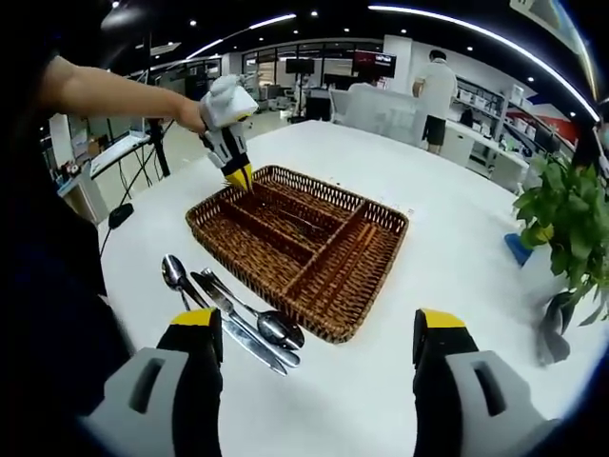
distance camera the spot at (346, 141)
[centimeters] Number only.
82.2

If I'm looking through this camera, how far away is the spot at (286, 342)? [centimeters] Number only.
22.7

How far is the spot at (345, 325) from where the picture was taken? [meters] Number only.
0.245

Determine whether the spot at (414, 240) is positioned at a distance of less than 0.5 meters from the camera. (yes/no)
Yes

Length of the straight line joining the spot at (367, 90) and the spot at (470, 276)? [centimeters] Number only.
106.6

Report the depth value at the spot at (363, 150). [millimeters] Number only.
746

